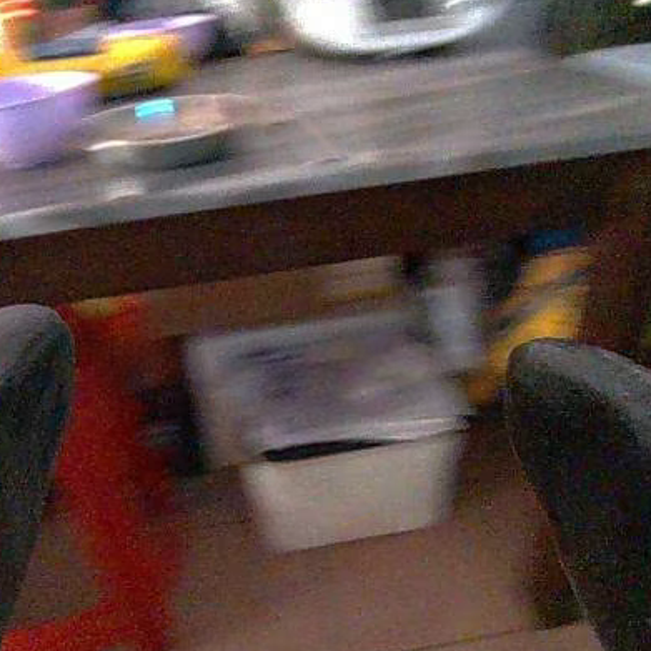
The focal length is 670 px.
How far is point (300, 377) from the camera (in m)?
1.078
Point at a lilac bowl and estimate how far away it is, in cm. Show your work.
Location: (195, 27)
Edge pixels: (120, 25), (214, 40)
Apparent size = √((214 − 120)² + (40 − 25)²) = 95 px
Physical size ≈ 14.0 cm
Distance = focal length × physical size ÷ apparent size = 670 × 14.0 ÷ 95 = 98.7 cm
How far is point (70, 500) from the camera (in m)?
0.832
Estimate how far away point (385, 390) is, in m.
1.021
